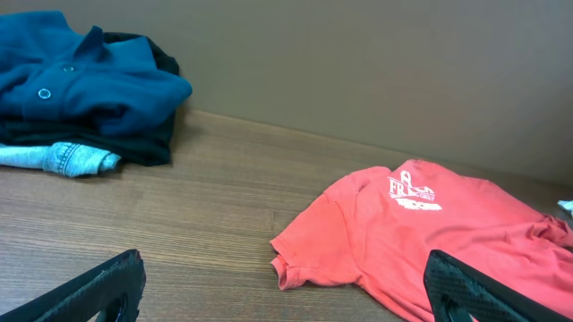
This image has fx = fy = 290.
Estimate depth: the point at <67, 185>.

32.7 cm

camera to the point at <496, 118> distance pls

66.4 cm

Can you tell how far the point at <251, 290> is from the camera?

27.9 cm

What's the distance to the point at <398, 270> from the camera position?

35.4 cm

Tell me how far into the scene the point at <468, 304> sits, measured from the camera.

7.4 cm

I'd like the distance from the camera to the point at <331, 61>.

56.0 cm

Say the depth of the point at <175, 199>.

35.7 cm

